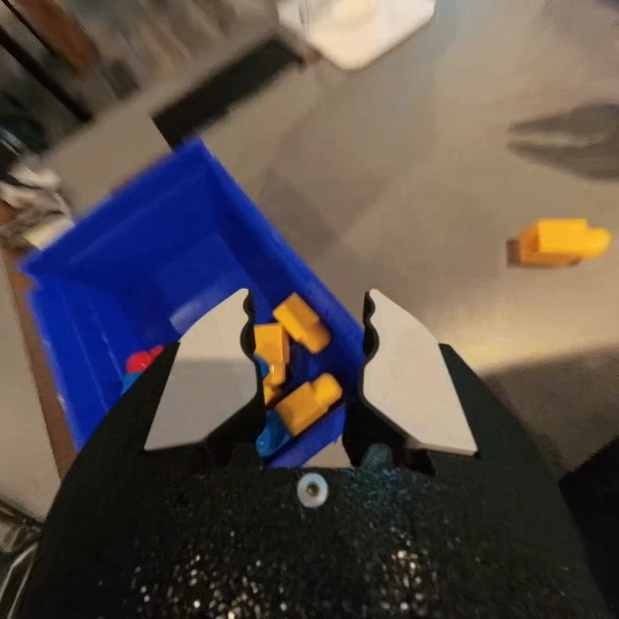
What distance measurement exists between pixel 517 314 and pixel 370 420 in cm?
26.3

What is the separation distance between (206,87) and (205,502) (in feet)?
1.892

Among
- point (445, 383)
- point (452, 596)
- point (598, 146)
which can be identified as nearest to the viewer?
point (452, 596)

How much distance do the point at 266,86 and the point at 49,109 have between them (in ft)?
7.313

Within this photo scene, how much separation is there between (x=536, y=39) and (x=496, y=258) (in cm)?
32.4

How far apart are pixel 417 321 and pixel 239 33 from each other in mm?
631

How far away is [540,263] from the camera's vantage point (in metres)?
0.263

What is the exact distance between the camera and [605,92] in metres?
0.302

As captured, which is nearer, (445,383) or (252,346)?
(445,383)

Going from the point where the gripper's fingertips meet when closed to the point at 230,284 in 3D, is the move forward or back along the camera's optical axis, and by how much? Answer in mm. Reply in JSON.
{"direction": "forward", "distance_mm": 172}

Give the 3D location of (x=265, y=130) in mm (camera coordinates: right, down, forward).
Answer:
(-64, -263, 381)

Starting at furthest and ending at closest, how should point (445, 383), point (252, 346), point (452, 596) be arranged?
point (252, 346)
point (445, 383)
point (452, 596)

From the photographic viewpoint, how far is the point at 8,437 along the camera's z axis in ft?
0.911

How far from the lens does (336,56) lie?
15.49 inches

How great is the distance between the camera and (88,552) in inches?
1.76

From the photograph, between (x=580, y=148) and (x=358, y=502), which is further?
(x=580, y=148)

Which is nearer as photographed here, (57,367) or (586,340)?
(57,367)

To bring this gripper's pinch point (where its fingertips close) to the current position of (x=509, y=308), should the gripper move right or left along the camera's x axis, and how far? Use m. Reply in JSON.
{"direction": "right", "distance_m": 0.198}

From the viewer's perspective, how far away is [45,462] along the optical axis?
0.263 meters

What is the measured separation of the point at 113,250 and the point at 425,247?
0.342 metres

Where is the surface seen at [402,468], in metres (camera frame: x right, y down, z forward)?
(0.024, 0.041, 0.068)

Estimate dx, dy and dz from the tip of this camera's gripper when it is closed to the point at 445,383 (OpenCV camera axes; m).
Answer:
(0.040, 0.031, -0.067)

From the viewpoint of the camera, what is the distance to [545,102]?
313 millimetres

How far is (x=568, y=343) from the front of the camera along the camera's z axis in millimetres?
240

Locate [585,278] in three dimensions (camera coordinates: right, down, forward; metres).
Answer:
(0.269, -0.030, 0.252)

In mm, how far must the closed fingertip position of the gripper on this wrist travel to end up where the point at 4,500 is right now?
378

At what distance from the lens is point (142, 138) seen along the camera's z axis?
42.2cm
